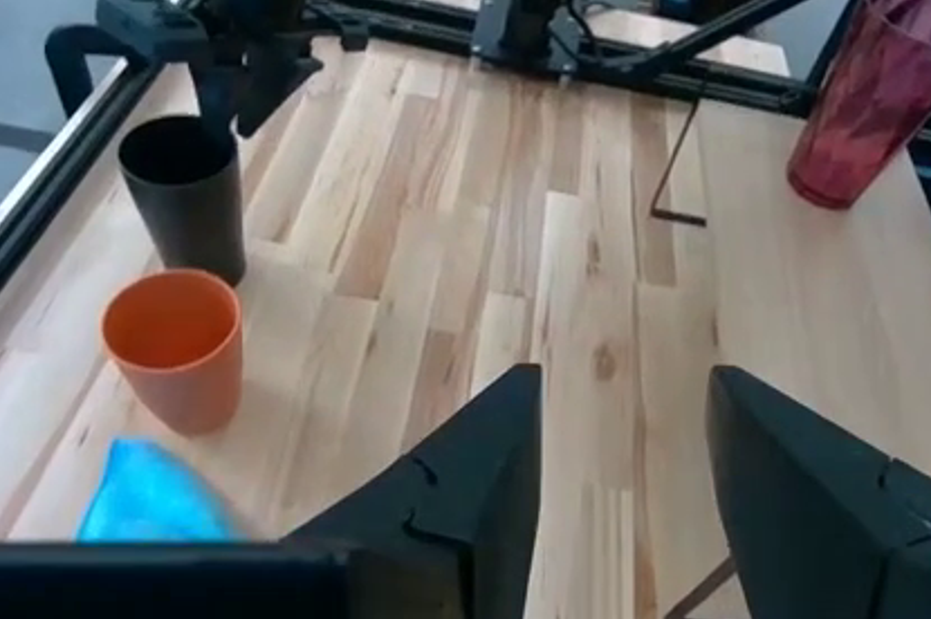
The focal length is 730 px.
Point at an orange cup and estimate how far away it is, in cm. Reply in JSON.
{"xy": [173, 315], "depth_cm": 48.5}
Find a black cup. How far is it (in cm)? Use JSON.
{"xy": [178, 160], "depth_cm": 53.6}
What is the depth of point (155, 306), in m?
0.473
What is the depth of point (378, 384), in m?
0.563
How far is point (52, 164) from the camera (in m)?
0.616
